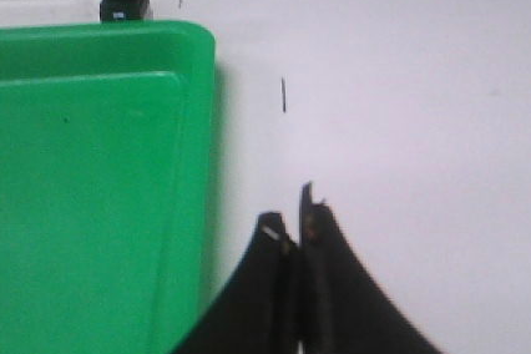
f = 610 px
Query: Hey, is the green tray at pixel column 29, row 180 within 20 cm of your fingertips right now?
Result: Nope.
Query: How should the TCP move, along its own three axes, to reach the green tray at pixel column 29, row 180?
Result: 14.3 cm left / 9.2 cm down / 19.6 cm forward.
